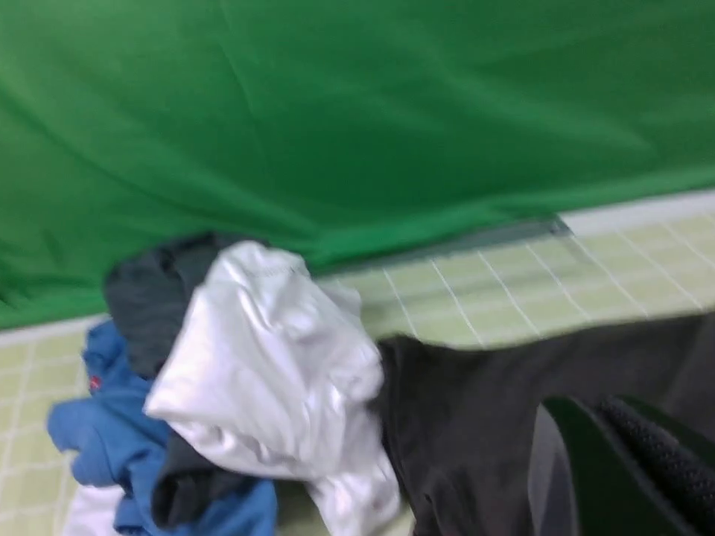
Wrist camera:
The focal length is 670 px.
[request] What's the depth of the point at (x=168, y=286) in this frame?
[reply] About 48.0 centimeters.
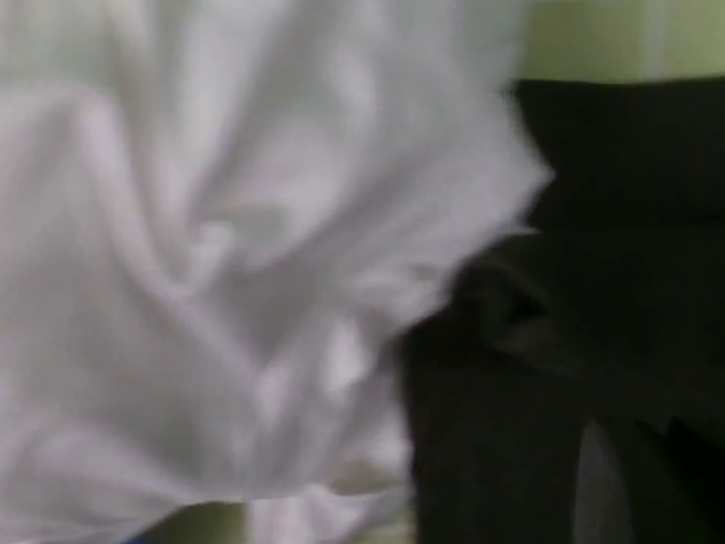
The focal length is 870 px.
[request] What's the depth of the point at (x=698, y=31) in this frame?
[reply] About 25.4 centimeters.
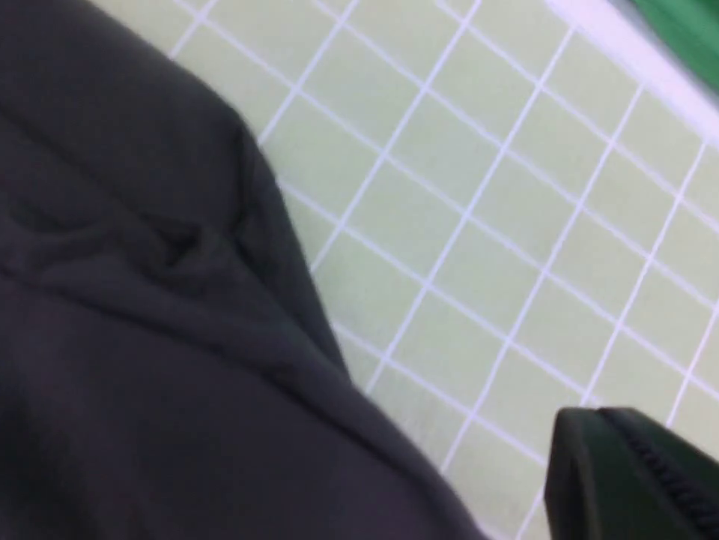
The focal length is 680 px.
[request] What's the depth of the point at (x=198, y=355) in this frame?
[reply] About 26.6 centimeters.
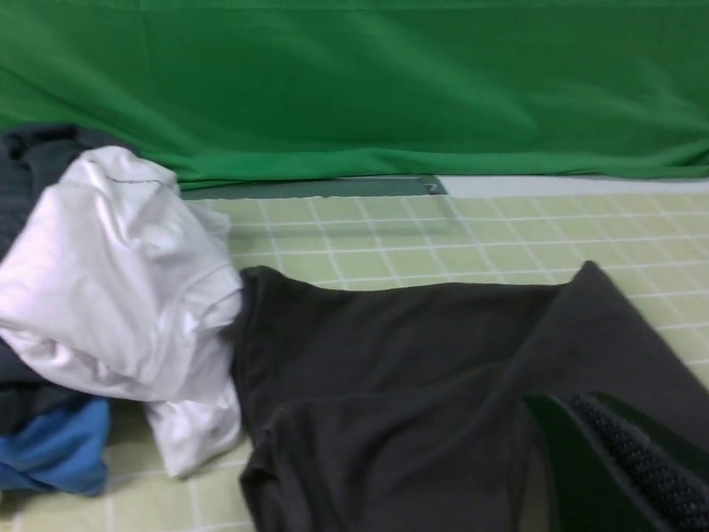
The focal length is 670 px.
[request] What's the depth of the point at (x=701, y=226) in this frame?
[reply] About 73.4 centimeters.
